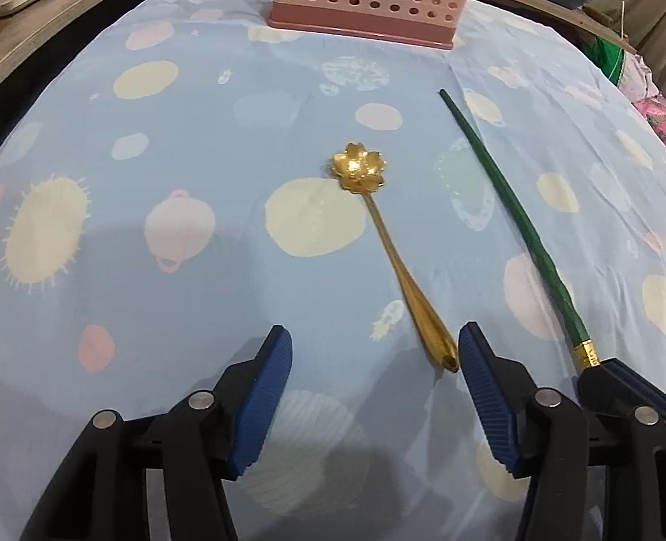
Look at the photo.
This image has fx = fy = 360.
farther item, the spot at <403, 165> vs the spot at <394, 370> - The spot at <403, 165>.
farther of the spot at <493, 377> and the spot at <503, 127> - The spot at <503, 127>.
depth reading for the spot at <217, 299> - 136 mm.
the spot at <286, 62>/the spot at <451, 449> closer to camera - The spot at <451, 449>.
